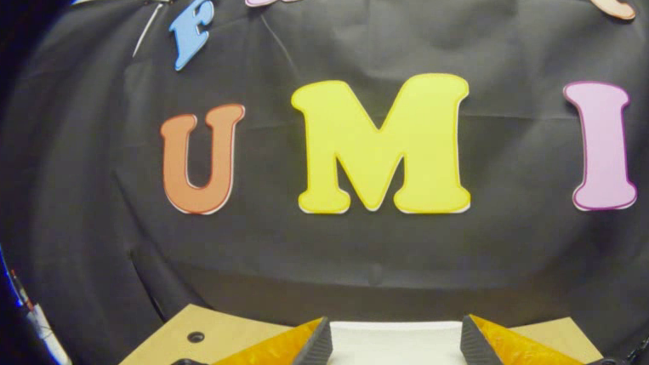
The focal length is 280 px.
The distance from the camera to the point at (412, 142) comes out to 48.1 cm.
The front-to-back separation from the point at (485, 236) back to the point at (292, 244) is 15.4 cm.
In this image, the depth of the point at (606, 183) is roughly 30.5 cm.
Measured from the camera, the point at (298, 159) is 57.2 cm away.
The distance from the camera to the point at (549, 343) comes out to 35.5 cm.
